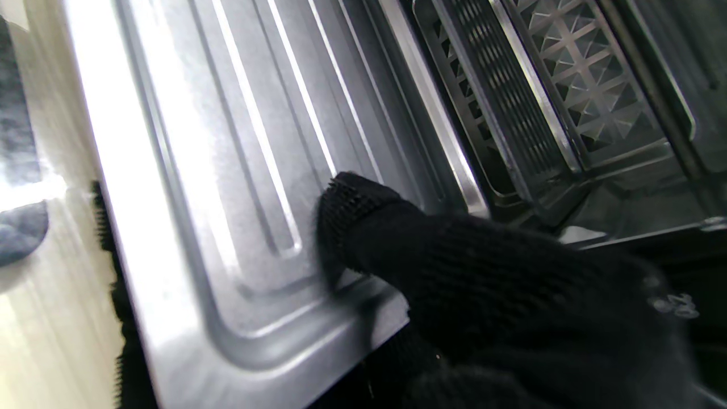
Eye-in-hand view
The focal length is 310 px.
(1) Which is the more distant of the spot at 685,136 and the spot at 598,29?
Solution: spot at 598,29
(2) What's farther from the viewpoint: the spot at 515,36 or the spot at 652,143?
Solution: spot at 515,36
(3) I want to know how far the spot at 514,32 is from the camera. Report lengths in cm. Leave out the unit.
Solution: 23.9
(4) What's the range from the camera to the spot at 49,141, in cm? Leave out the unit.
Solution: 11.6
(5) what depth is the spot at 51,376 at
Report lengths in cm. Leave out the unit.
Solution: 9.7
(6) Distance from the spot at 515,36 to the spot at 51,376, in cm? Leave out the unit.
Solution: 32.3
